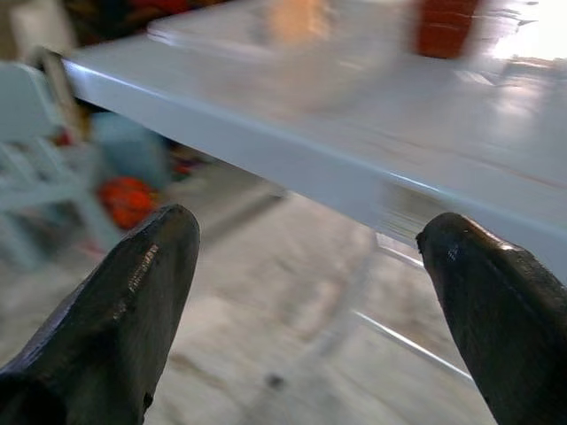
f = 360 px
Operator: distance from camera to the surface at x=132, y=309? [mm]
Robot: 62 millimetres
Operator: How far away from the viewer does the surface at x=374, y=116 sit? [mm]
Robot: 226 millimetres
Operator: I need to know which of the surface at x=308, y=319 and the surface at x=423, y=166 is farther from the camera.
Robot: the surface at x=308, y=319
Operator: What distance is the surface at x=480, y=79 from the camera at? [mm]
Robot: 255 millimetres
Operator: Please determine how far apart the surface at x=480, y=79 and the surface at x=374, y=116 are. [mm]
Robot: 95 millimetres
